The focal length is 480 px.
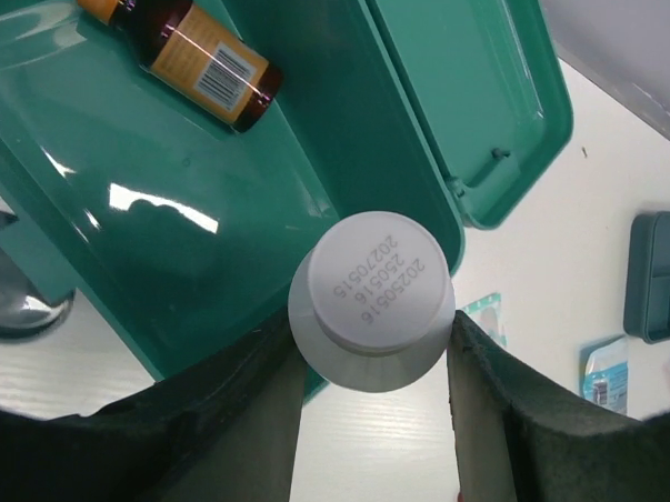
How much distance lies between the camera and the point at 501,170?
30.3 centimetres

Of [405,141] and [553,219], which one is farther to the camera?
[553,219]

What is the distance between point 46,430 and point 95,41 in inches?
11.27

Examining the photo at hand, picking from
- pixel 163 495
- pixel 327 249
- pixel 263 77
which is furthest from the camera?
pixel 263 77

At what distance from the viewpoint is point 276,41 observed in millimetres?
286

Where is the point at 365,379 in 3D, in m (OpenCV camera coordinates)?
(0.008, 0.032, 0.121)

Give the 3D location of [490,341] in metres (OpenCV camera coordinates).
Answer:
(0.037, 0.021, 0.109)

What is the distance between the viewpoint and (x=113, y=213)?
0.947 ft

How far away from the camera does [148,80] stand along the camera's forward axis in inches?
11.46

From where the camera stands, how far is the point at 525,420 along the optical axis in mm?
61

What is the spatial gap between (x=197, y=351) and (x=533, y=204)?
0.33 m

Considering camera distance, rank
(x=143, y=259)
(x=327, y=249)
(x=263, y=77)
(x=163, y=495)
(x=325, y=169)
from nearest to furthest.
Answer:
(x=163, y=495), (x=327, y=249), (x=263, y=77), (x=143, y=259), (x=325, y=169)

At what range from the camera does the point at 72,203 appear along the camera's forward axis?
28.0 cm

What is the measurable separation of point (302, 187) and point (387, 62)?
0.13 metres

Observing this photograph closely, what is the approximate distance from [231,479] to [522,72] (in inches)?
13.36

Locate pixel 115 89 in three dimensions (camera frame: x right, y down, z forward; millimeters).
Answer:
(-121, -90, 285)

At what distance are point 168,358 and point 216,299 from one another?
4.8cm

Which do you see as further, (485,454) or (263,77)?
(263,77)

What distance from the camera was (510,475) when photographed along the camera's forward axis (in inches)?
2.41

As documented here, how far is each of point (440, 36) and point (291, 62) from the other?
0.09 metres

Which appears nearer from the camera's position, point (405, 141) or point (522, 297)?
point (405, 141)

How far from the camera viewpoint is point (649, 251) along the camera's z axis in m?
0.50

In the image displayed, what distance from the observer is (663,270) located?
1.831 ft
